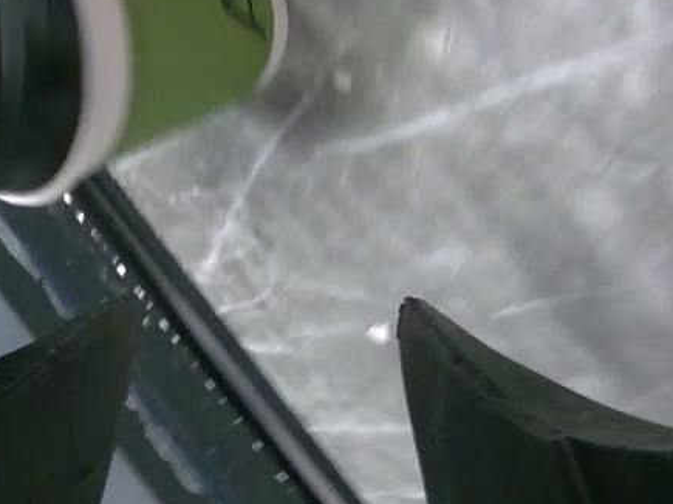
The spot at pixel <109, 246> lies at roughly 330 mm from the camera.
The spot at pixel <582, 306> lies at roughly 220 mm from the camera.
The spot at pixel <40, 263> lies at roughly 362 mm from the camera.
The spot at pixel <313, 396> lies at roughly 298 mm from the camera.
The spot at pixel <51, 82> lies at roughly 135 mm from the camera.
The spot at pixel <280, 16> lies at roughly 227 mm from the camera.
